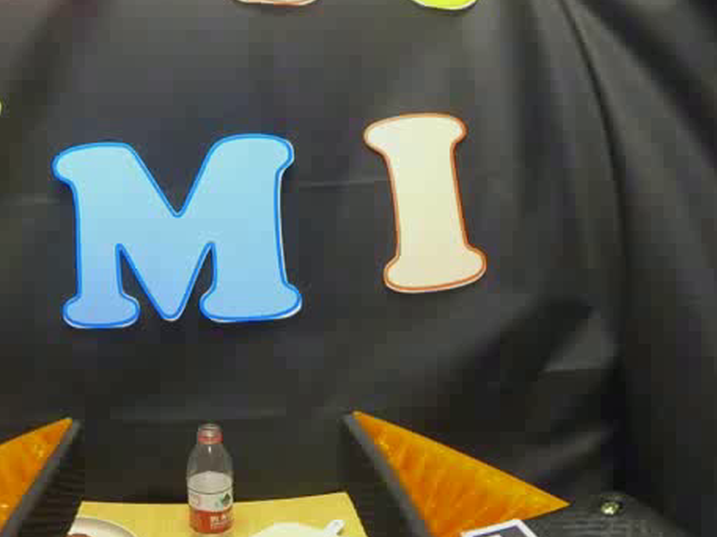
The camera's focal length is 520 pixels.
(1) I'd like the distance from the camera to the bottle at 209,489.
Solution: Approximately 23.1 inches
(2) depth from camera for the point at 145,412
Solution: Approximately 26.8 inches
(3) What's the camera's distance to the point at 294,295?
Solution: Approximately 28.9 inches
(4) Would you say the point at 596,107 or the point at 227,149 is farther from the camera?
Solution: The point at 596,107
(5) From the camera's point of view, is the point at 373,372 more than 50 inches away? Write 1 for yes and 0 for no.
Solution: 0
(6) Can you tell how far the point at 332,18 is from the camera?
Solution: Approximately 29.1 inches
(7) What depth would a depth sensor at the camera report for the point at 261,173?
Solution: Approximately 27.9 inches
